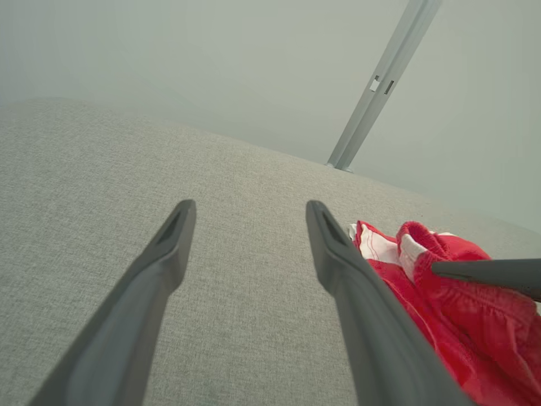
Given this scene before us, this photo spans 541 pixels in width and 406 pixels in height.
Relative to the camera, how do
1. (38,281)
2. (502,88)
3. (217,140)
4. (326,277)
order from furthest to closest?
(502,88) → (217,140) → (38,281) → (326,277)

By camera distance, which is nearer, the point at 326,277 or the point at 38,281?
the point at 326,277

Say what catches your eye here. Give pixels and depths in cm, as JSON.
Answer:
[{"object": "garment", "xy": [479, 332], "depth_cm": 21.4}]

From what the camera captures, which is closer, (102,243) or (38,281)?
(38,281)

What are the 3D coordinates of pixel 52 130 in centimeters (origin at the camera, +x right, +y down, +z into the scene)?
(-26.7, -8.9, 30.4)

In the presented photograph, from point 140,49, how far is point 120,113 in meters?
0.327

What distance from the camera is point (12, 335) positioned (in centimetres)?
14.4

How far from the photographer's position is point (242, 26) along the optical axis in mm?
607

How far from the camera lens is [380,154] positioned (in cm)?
83.4

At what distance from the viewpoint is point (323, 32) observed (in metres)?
0.629

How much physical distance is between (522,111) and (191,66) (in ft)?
2.922

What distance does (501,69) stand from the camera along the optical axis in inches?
27.81

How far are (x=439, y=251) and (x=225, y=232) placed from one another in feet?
0.659

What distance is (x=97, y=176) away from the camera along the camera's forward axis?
0.262m

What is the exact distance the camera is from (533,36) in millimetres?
663

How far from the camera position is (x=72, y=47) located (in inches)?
23.67

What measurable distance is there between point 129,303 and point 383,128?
0.836 m

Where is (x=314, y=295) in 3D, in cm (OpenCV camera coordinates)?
(3.7, 7.9, 24.1)
